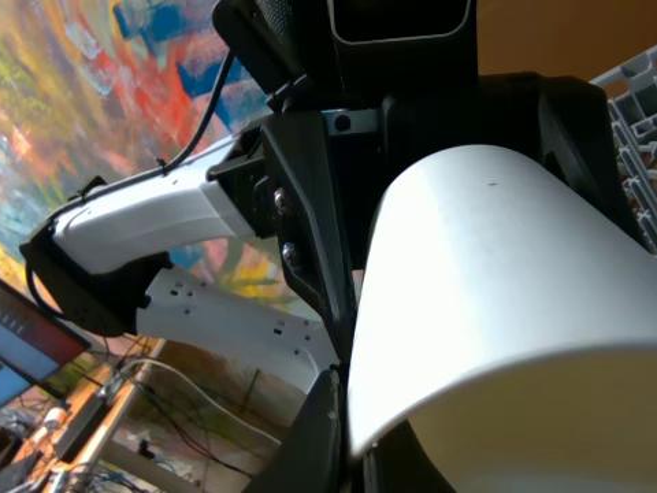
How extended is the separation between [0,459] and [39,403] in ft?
2.000

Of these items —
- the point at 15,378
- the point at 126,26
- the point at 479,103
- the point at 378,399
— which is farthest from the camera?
the point at 15,378

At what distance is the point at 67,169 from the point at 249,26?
1.117m

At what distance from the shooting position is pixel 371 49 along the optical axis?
0.146 meters

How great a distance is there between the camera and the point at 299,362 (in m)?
0.425

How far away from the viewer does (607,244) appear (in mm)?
71

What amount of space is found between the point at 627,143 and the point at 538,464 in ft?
1.900

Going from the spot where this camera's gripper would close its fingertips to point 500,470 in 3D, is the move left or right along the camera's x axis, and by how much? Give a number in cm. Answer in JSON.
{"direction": "right", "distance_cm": 3.2}

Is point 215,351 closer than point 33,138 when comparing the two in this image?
Yes

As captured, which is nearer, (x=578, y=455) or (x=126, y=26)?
(x=578, y=455)

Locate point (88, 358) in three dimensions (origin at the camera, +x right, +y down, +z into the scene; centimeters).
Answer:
(-90.2, 42.0, 170.0)

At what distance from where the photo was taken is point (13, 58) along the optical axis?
981mm

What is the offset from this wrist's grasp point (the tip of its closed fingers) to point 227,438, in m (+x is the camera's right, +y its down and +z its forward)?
(-0.376, 0.680, 1.569)

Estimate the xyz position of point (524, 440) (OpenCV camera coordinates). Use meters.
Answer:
(0.041, 0.040, 0.090)

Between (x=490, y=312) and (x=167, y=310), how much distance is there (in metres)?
0.391

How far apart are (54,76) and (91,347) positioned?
3.341 ft

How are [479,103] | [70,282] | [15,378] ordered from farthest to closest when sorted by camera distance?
1. [15,378]
2. [70,282]
3. [479,103]

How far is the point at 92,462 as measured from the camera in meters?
1.301

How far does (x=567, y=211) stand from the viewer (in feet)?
0.286

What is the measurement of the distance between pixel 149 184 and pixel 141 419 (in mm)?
1615

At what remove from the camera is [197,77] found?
0.909 m

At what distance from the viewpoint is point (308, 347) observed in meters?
0.435

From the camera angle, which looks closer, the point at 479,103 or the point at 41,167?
the point at 479,103

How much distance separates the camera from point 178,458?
1.769 meters

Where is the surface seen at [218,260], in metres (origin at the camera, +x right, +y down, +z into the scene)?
(-0.296, 0.039, 1.215)

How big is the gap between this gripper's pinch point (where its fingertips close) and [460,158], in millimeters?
71

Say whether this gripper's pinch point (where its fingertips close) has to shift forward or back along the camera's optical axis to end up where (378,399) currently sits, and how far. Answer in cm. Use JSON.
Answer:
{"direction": "back", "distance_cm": 3.1}
